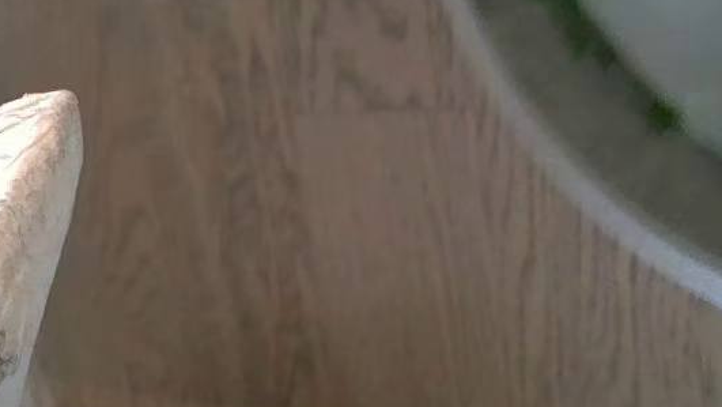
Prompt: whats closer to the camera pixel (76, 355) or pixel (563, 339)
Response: pixel (563, 339)

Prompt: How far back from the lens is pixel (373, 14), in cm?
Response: 52.7

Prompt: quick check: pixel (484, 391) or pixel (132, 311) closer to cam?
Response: pixel (484, 391)

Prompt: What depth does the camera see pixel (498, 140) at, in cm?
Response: 51.4

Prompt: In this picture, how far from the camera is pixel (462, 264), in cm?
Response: 54.9

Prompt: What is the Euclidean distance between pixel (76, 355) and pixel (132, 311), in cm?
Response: 9.7

